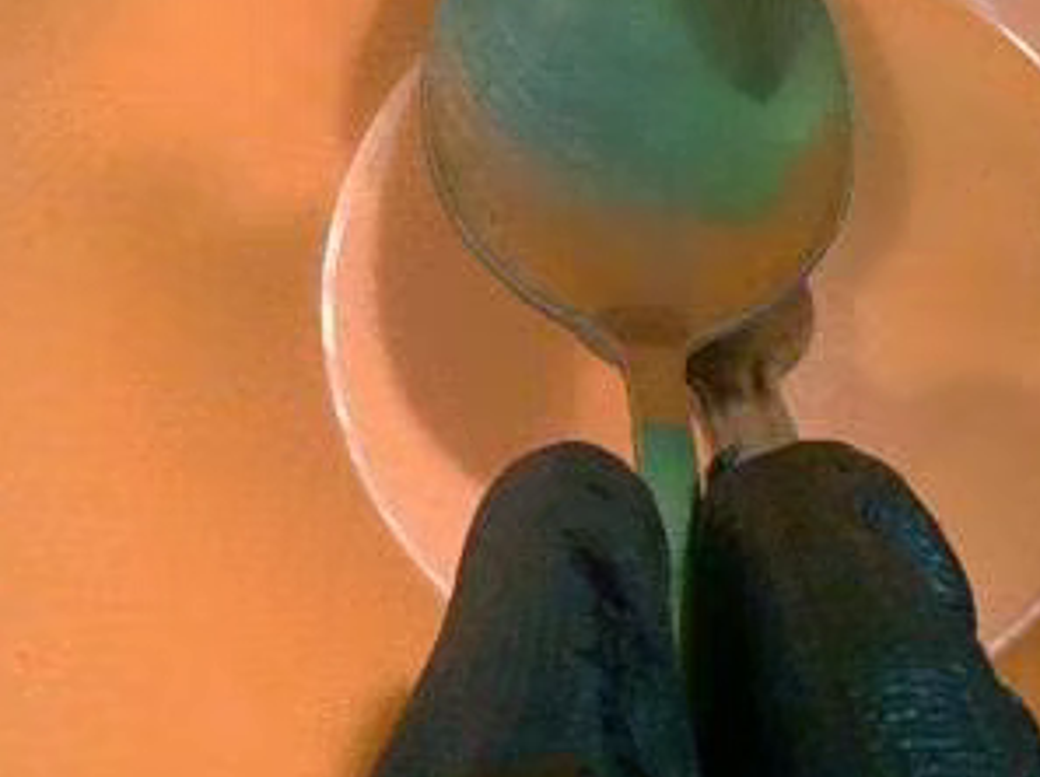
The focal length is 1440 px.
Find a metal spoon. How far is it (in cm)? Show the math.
Pixel: (642, 82)
Opposite edges: (499, 278), (845, 59)
Size in pixels = sqrt((845 - 499)^2 + (278 - 59)^2) = 409 px
Real size: about 4.2 cm
Depth = focal length * real size / size in pixels = 1440 * 4.2 / 409 = 14.8 cm
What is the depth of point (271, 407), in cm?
14.1
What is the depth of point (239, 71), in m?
0.14
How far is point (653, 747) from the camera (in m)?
0.07
